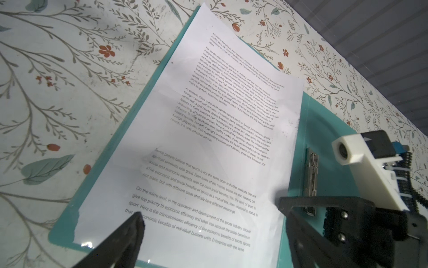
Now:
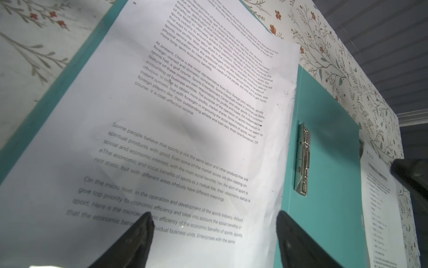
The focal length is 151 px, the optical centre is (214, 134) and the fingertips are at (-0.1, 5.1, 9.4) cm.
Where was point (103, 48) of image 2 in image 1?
[151, 96]
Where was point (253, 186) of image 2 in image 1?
[260, 202]
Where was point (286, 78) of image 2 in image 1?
[291, 109]
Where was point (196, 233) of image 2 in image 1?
[212, 237]
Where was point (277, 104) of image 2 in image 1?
[283, 132]
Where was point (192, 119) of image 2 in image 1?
[210, 145]
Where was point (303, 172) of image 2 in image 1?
[310, 192]
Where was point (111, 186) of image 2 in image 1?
[152, 194]
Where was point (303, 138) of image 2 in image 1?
[310, 161]
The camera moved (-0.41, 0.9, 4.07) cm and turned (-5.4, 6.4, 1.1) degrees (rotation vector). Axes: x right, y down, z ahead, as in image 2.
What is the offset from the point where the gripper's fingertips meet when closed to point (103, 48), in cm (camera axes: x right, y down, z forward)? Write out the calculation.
Match in image 1: (151, 96)
Lens distortion: small
With the camera's turn undone = (151, 96) rotated by (5.4, -6.4, -1.1) degrees = (127, 79)
Parallax in y = 79 - 48 = 31 px
Pixels from centre = 79 - 134 = -55 px
Depth = (focal length * move down - pixels from centre * move ahead) / parallax = (151 * 0.9 - (-55) * 4.07) / 31 = (135.9 - (-223.85)) / 31 = 359.75 / 31 = 11.6 cm
Right of the camera ≈ -8.5 cm
Down from the camera ≈ -6.2 cm
Offset = (right, down, depth) - fingertips = (-8.5, -6.2, 11.6) - (-0.1, 5.1, 9.4) = (-8.4, -11.3, 2.2) cm
Between the fingers? no
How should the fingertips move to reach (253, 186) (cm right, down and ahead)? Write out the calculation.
Match in image 1: (260, 202)
Lens distortion: small
With the camera's turn undone = (260, 202) rotated by (5.4, -6.4, -1.1) degrees = (242, 183)
Parallax in x = 242 - 253 = -11 px
Pixels from centre = 242 - 214 = 28 px
Depth = (focal length * move right - pixels from centre * move ahead) / parallax = (151 * (-0.41) - 28 * 4.07) / (-11) = (-61.91 - 113.96) / (-11) = -175.87 / (-11) = 16.0 cm
Right of the camera ≈ 4.1 cm
Down from the camera ≈ 5.2 cm
Offset = (right, down, depth) - fingertips = (4.1, 5.2, 16.0) - (-0.1, 5.1, 9.4) = (4.2, 0.1, 6.6) cm
Between the fingers? no
